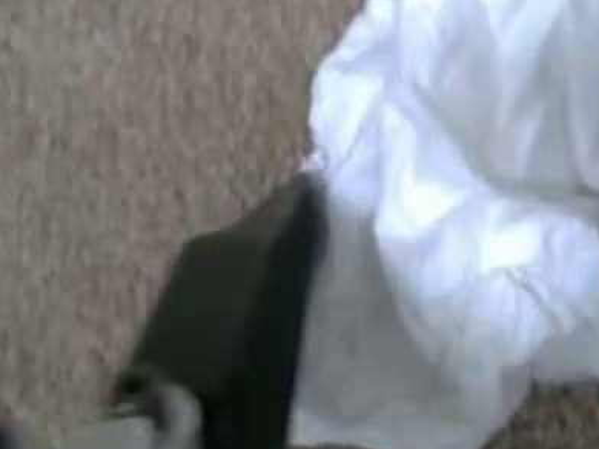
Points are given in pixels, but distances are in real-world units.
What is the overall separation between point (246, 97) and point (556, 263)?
5.9 centimetres

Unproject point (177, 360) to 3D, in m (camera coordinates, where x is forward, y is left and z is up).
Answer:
(0.084, 0.013, -0.011)

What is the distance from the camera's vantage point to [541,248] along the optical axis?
4.33 inches

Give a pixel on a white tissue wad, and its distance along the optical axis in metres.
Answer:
(493, 139), 0.118 metres

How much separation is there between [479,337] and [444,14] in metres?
0.04

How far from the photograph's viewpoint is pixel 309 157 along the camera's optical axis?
0.424 feet

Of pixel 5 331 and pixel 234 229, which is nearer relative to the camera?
pixel 234 229

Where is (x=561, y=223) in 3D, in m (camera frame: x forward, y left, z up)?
(0.110, -0.040, 0.000)

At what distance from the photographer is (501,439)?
123 millimetres

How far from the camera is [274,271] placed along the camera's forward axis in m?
0.10

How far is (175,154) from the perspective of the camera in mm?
137

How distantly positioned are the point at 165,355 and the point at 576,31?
0.07 meters

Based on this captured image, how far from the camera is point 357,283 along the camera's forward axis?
0.396 ft

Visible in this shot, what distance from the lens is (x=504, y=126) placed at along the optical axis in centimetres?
11.7

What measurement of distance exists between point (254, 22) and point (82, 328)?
50mm

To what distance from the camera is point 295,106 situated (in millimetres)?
135

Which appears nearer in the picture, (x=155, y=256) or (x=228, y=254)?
(x=228, y=254)
